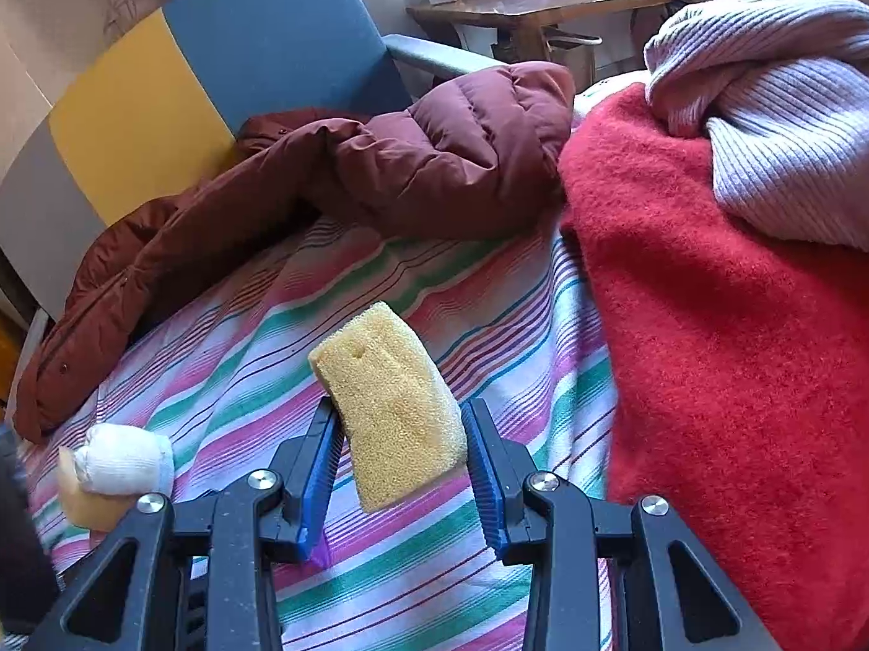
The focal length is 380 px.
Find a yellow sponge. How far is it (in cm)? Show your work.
Location: (401, 414)
Endpoints: (342, 419), (444, 382)
Size in the image = sqrt((444 - 342)^2 + (419 - 382)^2) = 109 px
True size: about 3.0 cm
Distance from the camera = focal length * true size / size in the image = 380 * 3.0 / 109 = 10.5 cm
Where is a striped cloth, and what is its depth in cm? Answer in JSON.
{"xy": [410, 596], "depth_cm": 14.5}
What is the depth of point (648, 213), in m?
0.142
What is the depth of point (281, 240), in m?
0.334
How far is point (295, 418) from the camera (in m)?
0.227
